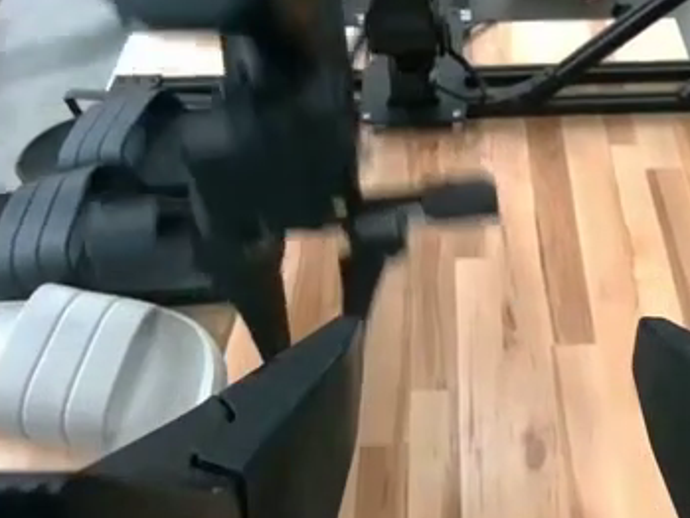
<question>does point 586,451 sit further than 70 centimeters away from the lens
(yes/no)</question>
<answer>No</answer>
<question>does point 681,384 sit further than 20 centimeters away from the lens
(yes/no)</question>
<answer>No</answer>
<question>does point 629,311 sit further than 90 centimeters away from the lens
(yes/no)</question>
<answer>No</answer>
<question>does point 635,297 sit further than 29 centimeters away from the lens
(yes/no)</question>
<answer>Yes</answer>
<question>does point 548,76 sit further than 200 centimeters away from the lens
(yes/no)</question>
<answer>No</answer>
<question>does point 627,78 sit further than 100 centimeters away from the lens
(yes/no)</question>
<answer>No</answer>
